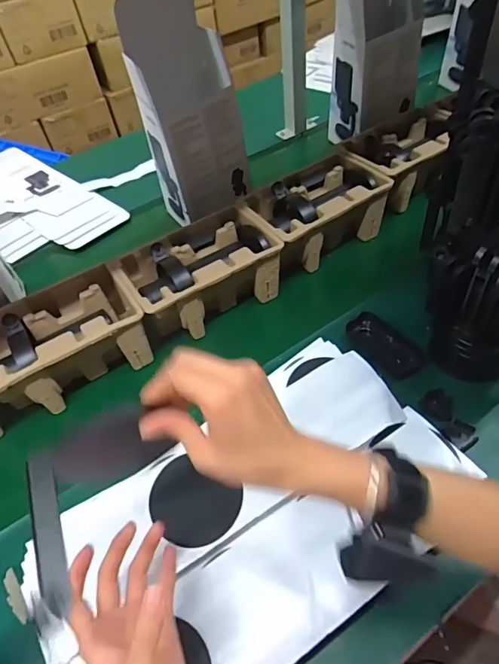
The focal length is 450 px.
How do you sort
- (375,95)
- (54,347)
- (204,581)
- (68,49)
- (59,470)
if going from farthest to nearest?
(68,49)
(375,95)
(59,470)
(54,347)
(204,581)

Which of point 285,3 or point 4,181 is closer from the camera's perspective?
point 285,3

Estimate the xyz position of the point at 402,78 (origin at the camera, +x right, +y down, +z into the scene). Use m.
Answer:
(0.310, -0.513, 0.902)

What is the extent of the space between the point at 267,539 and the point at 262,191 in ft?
1.744

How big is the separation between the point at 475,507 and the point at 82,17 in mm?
1854

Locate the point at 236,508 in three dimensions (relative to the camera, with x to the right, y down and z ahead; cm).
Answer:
(-1.3, 17.5, 44.2)

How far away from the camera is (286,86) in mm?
1027

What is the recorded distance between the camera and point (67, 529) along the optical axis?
463mm

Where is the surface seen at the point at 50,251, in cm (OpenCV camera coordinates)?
(-39.3, -16.0, 88.1)

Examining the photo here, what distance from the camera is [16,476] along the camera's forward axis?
0.598m

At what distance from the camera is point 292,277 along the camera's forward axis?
757mm

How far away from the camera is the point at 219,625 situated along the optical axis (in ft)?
1.324

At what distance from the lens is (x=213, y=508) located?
1.460ft

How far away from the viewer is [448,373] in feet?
1.909

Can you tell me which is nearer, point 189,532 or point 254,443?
point 254,443

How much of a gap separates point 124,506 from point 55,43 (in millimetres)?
1675

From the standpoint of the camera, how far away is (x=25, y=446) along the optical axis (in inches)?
24.16

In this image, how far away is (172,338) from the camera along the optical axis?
70.3 cm

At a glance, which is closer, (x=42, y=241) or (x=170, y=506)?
(x=170, y=506)

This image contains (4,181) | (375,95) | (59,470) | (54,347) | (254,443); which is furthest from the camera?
(4,181)

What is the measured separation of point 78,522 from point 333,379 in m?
0.330

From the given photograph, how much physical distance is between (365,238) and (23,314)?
56.4cm

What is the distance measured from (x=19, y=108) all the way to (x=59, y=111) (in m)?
0.134
